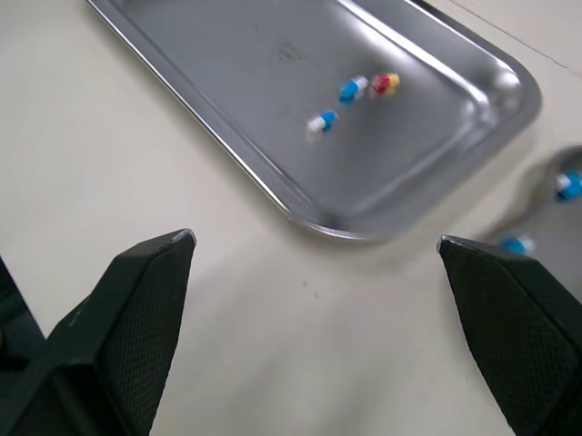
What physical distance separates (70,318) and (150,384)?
0.069ft

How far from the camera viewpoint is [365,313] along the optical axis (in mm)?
166

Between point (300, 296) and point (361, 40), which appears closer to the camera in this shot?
point (300, 296)

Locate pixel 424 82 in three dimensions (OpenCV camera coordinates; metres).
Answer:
(0.099, -0.101, 0.258)

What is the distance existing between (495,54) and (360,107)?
10.4 cm

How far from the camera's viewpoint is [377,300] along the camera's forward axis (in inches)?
6.66

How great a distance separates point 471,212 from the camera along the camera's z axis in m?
0.197

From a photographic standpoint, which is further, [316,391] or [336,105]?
[336,105]

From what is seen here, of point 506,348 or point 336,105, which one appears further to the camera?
point 336,105

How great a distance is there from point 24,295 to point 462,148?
25.0 centimetres

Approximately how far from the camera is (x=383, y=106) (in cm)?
24.1

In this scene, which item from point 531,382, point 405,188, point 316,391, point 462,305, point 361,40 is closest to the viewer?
point 531,382

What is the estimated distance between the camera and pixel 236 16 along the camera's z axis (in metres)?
0.276

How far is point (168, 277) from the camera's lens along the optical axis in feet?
0.270

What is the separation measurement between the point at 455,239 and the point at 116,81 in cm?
22.9

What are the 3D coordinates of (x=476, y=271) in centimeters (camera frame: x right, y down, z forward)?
(4.4, 1.2, 8.2)

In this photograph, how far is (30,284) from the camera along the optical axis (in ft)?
0.534

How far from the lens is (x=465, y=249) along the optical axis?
0.087 metres

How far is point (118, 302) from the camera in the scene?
6.2cm

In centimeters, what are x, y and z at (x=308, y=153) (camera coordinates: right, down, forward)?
(1.1, -3.9, 21.3)

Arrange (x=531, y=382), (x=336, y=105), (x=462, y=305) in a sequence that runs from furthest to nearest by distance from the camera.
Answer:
(x=336, y=105) → (x=462, y=305) → (x=531, y=382)

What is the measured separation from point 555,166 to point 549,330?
182 millimetres

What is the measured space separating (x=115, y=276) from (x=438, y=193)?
156 mm
